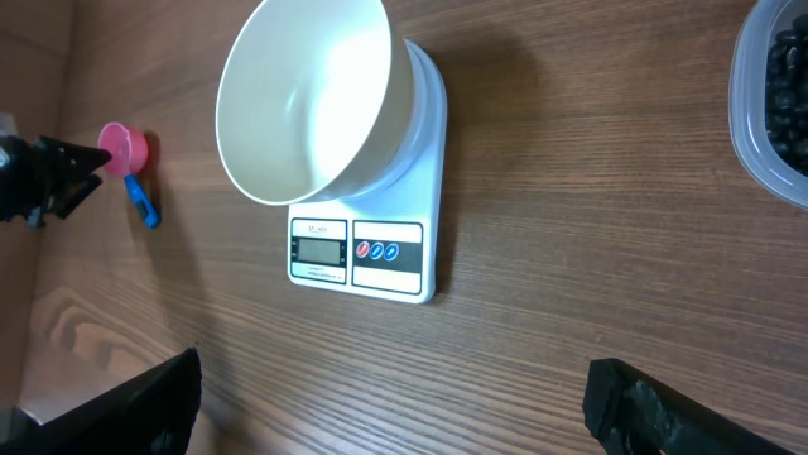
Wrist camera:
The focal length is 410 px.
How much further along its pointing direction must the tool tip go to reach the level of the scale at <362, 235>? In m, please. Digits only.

0.234

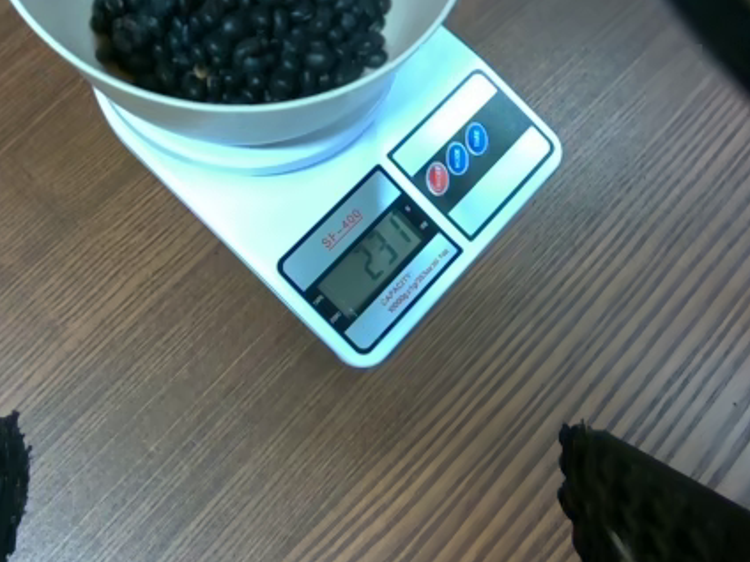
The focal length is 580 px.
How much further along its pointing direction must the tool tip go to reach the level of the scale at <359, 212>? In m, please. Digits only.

0.169

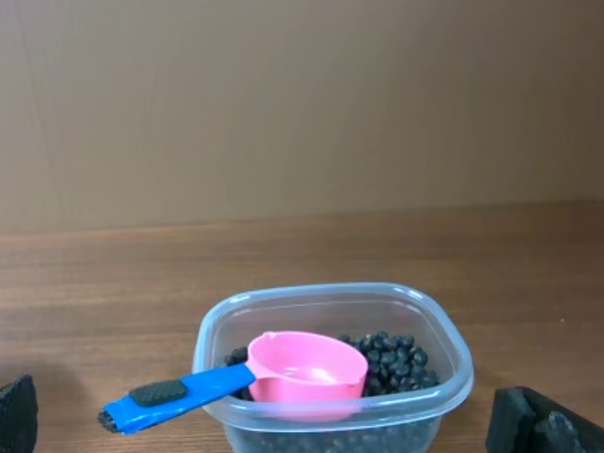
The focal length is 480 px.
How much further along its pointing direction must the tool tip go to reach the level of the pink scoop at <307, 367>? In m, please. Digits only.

0.171

